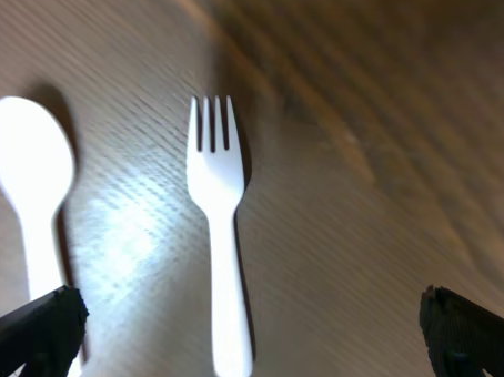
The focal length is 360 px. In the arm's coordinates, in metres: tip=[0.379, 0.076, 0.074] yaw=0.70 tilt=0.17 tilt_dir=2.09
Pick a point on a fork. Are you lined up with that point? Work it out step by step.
Fork: pixel (215, 169)
Going straight down, the gripper lands at: (242, 200)
Gap right in the image: about -0.012 m
Gap up in the image: about 0.017 m
Image right, in the arm's axes = (cos(yaw), sin(yaw)) = (cos(0.70), sin(0.70)) = (0.765, 0.644)
Image up, in the arm's axes = (-sin(yaw), cos(yaw)) = (-0.644, 0.765)
Move = gap right * image right + gap up * image up = -0.012 * (0.765, 0.644) + 0.017 * (-0.644, 0.765) = (-0.020, 0.005) m
Target = tip + move = (0.379, 0.076) + (-0.020, 0.005) = (0.359, 0.081) m
Distance to move = sqrt((-0.020)^2 + 0.005^2) = 0.021 m
Lined up (within 0.02 m)? 0.021 >= 0.02, so no
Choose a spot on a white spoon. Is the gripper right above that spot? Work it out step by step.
White spoon: pixel (30, 148)
Going straight down, the gripper lands at: (242, 200)
Gap right in the image: about -0.099 m
Gap up in the image: about 0.026 m
Image right, in the arm's axes = (cos(yaw), sin(yaw)) = (cos(0.70), sin(0.70)) = (0.765, 0.644)
Image up, in the arm's axes = (-sin(yaw), cos(yaw)) = (-0.644, 0.765)
Move = gap right * image right + gap up * image up = -0.099 * (0.765, 0.644) + 0.026 * (-0.644, 0.765) = (-0.092, -0.044) m
Target = tip + move = (0.379, 0.076) + (-0.092, -0.044) = (0.287, 0.032) m
Distance to move = sqrt((-0.092)^2 + (-0.044)^2) = 0.102 m
Lined up (within 0.02 m)? 0.102 >= 0.02, so no
